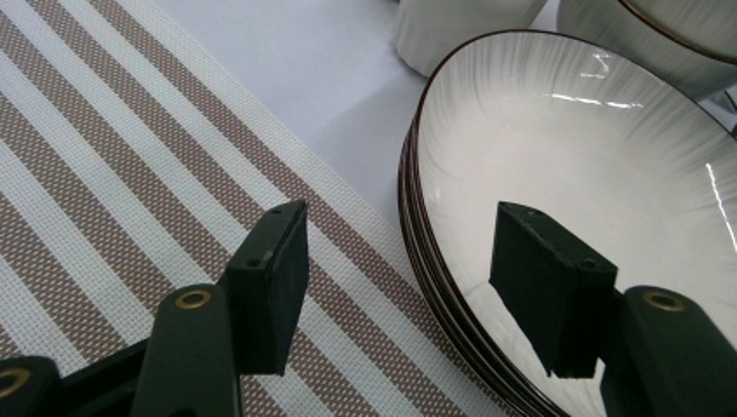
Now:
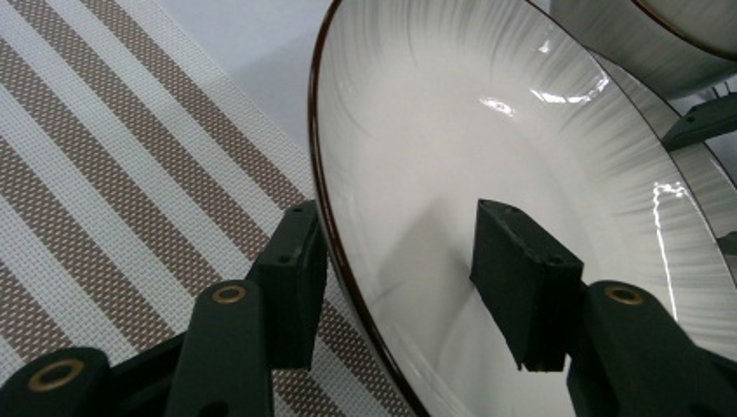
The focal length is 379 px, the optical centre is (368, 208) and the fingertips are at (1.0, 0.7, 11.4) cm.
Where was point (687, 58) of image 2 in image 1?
[695, 63]
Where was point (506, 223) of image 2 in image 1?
[532, 226]
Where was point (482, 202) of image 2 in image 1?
[502, 204]
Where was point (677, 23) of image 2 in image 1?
[680, 33]
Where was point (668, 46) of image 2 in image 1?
[675, 53]
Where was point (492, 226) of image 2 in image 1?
[516, 229]
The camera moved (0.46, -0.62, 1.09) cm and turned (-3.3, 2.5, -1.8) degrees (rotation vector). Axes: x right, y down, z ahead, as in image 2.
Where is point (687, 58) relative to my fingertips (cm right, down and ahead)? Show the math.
In image 1: (695, 63)
Lens distortion: small
Without the rotation = (695, 63) rotated by (3.3, -2.5, 1.8) degrees = (679, 53)
Parallax in x = 679 - 687 = -8 px, too small to triangulate
Depth: about 17.6 cm
Right of the camera: about 15.0 cm
Down from the camera: about -7.1 cm
Offset = (right, down, depth) - fingertips = (15.0, -7.1, 17.6) - (1.0, 0.7, 11.4) = (14.0, -7.8, 6.2) cm
Between the fingers? no
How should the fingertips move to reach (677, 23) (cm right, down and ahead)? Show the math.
In image 1: (680, 33)
Lens distortion: small, but the shift is too small to rely on once the turn is undone
Depth: about 16.7 cm
Right of the camera: about 13.8 cm
Down from the camera: about -8.3 cm
Offset = (right, down, depth) - fingertips = (13.8, -8.3, 16.7) - (1.0, 0.7, 11.4) = (12.8, -9.0, 5.3) cm
Between the fingers? no
